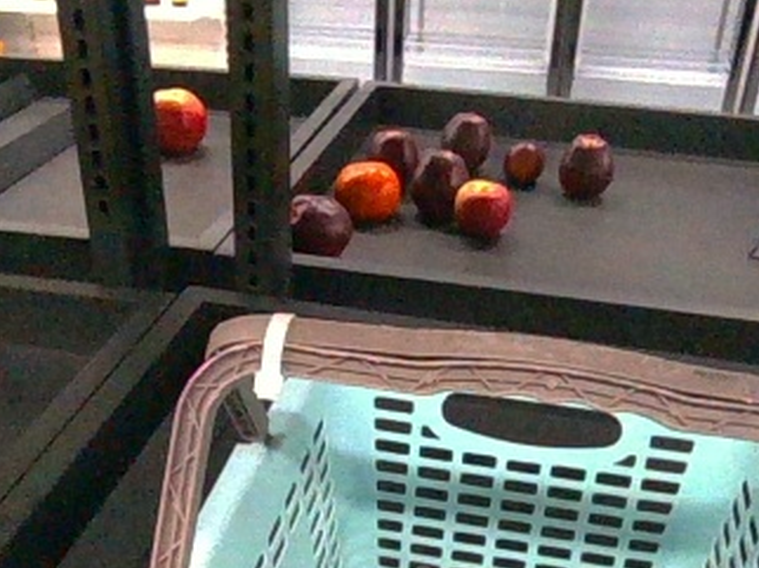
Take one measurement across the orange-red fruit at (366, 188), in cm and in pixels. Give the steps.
True size ≈ 8.0 cm
Edges: (363, 161), (371, 222)
Size in pixels = sqrt((371 - 363)^2 + (222 - 161)^2) = 62 px
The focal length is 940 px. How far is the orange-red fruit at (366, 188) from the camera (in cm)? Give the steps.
Depth = focal length * true size / size in pixels = 940 * 8.0 / 62 = 121.3 cm
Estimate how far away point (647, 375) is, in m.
0.347
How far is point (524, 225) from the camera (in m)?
1.267
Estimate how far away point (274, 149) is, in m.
0.829
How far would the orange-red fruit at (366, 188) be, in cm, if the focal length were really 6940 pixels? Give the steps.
Depth = focal length * true size / size in pixels = 6940 * 8.0 / 62 = 895.5 cm
